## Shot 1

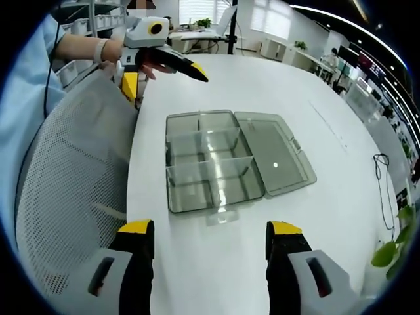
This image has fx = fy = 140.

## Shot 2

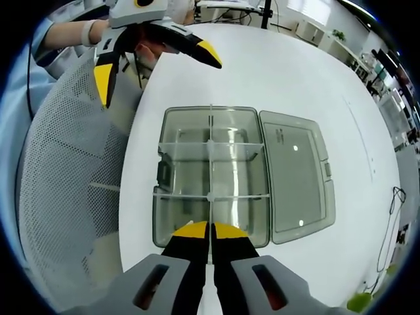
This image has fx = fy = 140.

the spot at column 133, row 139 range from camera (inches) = 7.9
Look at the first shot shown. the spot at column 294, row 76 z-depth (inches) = 21.9
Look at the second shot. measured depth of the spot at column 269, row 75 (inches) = 9.9
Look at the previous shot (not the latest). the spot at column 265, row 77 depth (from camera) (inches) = 18.3
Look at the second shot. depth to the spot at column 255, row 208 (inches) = 6.2
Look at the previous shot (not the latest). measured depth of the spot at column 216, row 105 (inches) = 12.6
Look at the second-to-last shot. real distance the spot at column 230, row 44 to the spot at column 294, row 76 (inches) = 19.6
